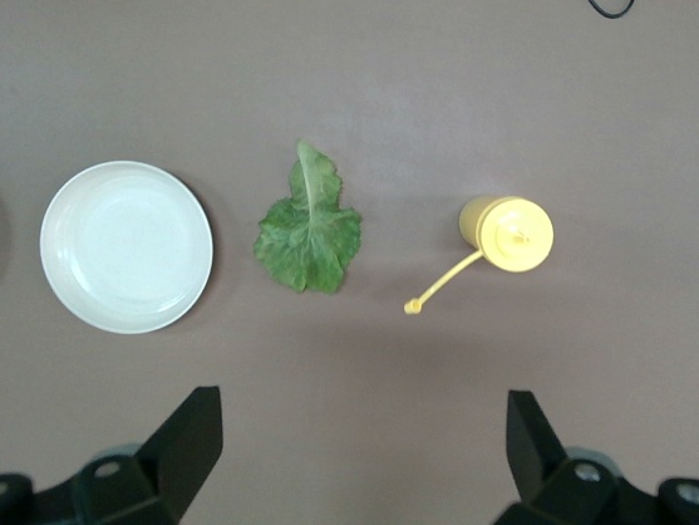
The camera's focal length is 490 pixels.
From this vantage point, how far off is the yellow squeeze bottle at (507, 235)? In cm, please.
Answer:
40.3
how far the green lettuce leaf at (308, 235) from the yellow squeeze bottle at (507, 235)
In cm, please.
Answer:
24.7
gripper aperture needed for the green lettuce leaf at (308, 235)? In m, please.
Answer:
0.110
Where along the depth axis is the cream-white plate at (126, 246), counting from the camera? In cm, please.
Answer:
56.9
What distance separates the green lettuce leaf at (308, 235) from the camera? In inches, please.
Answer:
21.9
